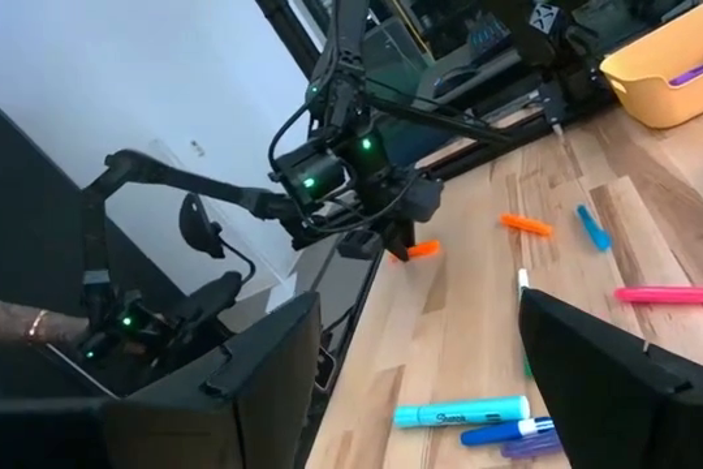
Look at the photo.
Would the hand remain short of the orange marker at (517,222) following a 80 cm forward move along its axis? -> No
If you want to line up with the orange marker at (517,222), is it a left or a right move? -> Right
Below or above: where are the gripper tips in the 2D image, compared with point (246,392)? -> Above
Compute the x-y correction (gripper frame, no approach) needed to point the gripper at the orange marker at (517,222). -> Right by 15.3 cm / down by 11.5 cm
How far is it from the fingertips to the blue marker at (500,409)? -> 25.1 cm
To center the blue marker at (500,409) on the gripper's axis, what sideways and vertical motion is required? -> Right by 7.6 cm / down by 18.1 cm
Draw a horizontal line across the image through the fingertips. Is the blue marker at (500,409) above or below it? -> Below
